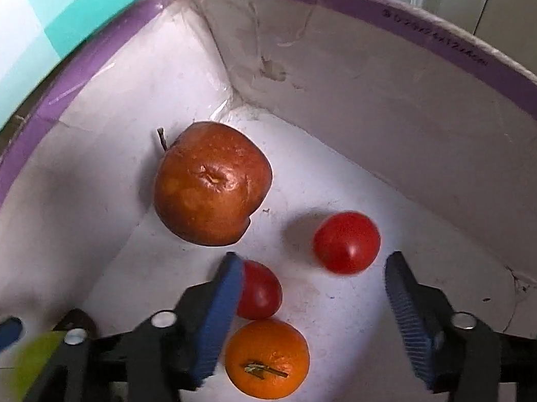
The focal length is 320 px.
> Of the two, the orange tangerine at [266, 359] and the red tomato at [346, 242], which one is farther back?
red tomato
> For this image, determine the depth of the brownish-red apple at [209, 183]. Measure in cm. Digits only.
14
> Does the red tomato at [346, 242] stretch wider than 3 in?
Nope
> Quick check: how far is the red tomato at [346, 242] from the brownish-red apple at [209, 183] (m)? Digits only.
0.07
